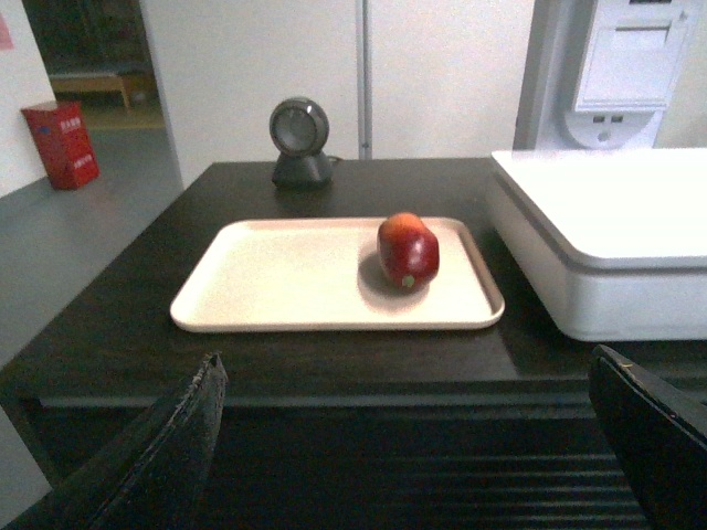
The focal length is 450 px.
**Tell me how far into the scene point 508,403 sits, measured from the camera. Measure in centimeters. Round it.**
34

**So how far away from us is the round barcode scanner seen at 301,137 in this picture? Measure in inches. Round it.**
27

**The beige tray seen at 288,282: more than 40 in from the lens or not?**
No.

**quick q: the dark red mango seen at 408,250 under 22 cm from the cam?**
No.

